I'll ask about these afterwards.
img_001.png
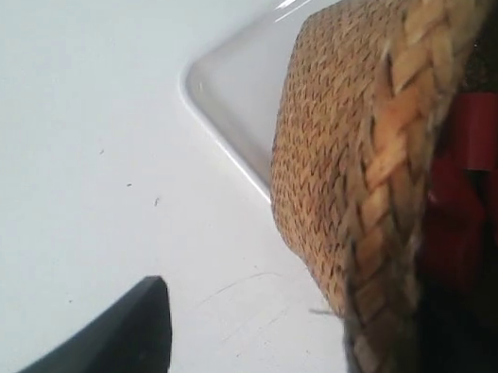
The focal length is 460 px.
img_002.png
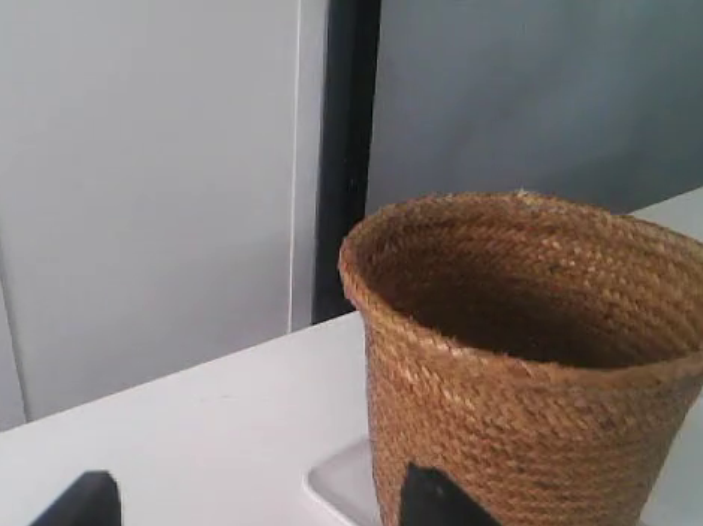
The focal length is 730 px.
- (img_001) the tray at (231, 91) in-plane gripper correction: Left by 1.5in, then up by 0.5in
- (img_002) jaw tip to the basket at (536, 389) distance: 13.0in
